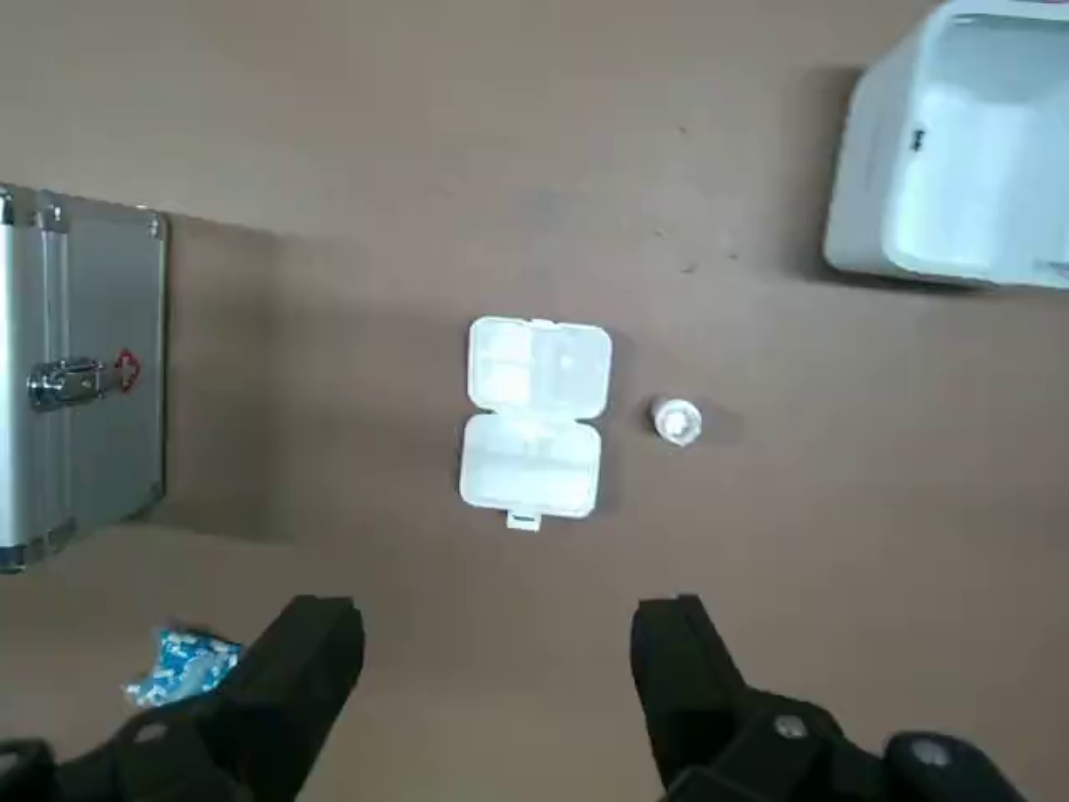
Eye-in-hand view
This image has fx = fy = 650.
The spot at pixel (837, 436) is 0.0 cm above the table.
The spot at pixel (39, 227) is 13.2 cm above the table.
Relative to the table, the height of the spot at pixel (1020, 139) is 1.8 cm.
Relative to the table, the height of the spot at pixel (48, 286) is 12.7 cm.
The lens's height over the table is 52.2 cm.
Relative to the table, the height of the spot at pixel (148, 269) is 3.0 cm.
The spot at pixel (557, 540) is 0.0 cm above the table.
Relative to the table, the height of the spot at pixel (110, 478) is 7.2 cm.
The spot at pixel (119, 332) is 6.4 cm above the table.
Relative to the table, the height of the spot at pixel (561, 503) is 2.3 cm.
